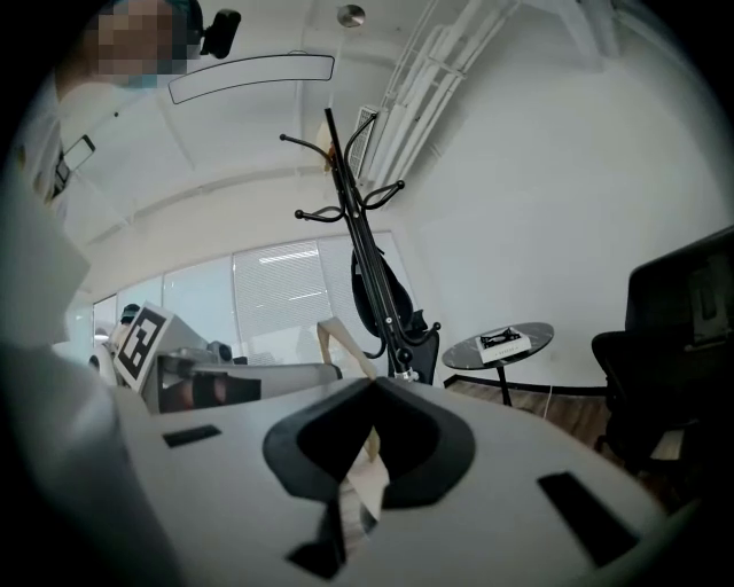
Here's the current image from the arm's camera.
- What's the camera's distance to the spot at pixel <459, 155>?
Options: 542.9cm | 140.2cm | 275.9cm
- 140.2cm
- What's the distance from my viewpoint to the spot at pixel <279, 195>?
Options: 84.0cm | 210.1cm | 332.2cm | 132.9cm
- 210.1cm
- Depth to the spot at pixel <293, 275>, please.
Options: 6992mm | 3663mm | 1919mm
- 1919mm
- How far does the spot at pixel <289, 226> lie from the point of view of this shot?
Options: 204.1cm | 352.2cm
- 204.1cm
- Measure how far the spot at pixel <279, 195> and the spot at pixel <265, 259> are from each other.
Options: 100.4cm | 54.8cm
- 100.4cm
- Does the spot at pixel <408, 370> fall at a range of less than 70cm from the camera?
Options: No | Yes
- Yes
